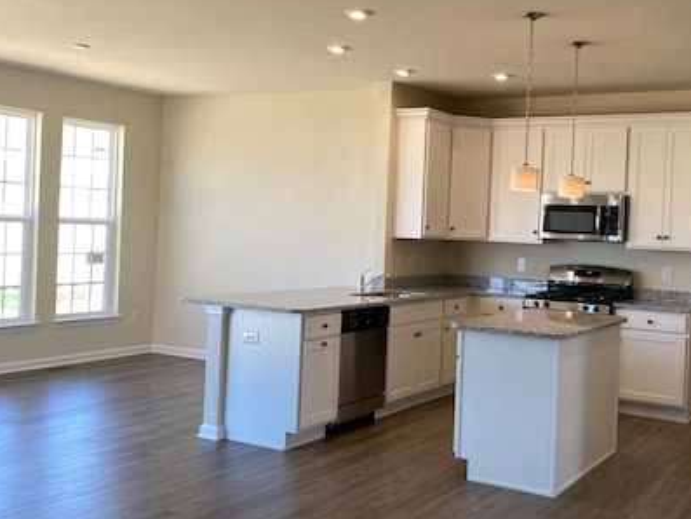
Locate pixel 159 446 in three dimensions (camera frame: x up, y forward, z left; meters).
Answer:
(-1.17, 5.37, 1.16)

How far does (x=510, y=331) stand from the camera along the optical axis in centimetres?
451

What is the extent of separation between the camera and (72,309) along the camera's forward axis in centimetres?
824

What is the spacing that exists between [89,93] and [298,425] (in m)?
4.39

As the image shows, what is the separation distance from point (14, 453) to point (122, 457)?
24.7 inches

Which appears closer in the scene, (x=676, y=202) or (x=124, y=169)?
(x=676, y=202)

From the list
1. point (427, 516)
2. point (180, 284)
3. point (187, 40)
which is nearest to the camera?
point (427, 516)

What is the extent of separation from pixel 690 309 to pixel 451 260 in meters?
2.44

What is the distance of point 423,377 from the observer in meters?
6.72

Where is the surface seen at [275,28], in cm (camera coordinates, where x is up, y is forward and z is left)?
(148, 535, 44)

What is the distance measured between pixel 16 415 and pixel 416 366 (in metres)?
2.92

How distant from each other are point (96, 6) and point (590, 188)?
4084 millimetres

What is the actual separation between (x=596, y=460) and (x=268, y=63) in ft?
12.6

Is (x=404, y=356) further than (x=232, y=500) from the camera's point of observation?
Yes

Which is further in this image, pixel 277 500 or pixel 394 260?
pixel 394 260

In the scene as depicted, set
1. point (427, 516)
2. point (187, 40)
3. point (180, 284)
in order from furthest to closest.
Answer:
point (180, 284) > point (187, 40) > point (427, 516)

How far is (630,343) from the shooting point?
651cm

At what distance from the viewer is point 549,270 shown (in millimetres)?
7438

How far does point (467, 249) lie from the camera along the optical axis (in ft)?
26.4

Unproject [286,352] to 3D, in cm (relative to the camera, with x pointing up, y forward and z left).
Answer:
(-58, 533, 37)

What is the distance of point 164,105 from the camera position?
8.87 metres

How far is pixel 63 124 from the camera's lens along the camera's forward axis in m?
7.92

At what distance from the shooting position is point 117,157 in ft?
28.0
